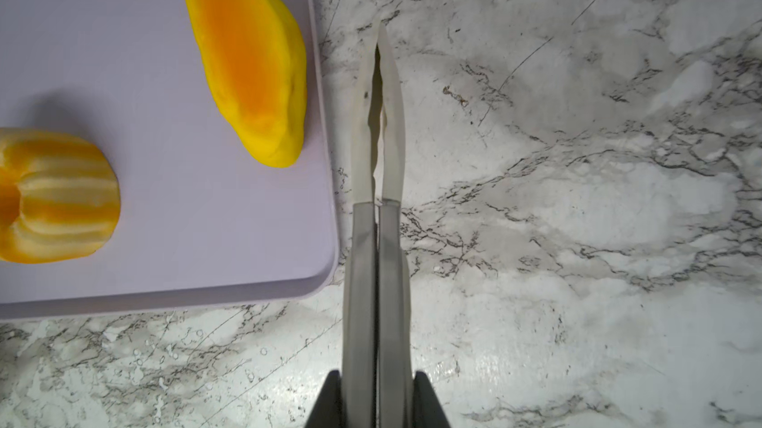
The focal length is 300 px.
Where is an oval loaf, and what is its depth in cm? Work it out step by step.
Location: (250, 62)
Endpoints: (204, 72), (304, 44)
Apparent span = sqrt((304 - 204)^2 + (72 - 44)^2) = 104 px
Actual span ≈ 6.1 cm
Distance from the camera = focal length * actual span / apparent span = 300 * 6.1 / 104 = 17.6 cm
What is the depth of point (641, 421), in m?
0.21
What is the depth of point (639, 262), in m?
0.20
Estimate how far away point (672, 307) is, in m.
0.20
